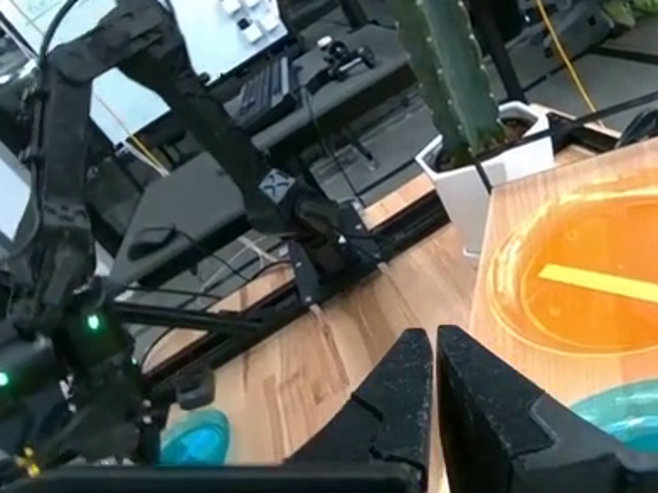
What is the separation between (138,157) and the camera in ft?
11.580

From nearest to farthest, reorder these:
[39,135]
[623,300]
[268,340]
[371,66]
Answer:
[623,300] → [39,135] → [268,340] → [371,66]

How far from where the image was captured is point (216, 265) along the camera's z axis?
107.5 centimetres

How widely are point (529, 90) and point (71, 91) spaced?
9.837 feet

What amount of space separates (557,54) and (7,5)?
10.416ft

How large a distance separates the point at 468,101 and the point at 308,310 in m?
0.372

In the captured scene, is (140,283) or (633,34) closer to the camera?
(140,283)

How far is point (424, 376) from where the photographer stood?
0.259 feet

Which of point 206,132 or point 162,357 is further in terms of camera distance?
point 162,357

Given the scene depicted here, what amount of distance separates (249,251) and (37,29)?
9.832ft

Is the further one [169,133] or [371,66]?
[169,133]

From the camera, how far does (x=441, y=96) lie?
52.2 cm

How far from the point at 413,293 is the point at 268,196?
0.214 m

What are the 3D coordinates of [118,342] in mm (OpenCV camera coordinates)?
(-202, 93, 543)

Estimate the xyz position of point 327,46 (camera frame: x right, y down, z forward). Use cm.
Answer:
(-0.1, -48.7, 133.6)

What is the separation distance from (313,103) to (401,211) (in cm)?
36.6

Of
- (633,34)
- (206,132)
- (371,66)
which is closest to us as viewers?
(206,132)

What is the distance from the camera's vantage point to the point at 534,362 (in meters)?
0.288

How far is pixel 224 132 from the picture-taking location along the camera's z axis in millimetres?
642

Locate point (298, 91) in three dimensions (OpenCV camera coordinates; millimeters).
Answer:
(-60, -319, 1136)

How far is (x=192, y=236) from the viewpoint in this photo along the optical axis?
1112mm

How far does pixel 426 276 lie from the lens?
675 mm

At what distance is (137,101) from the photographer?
3362mm
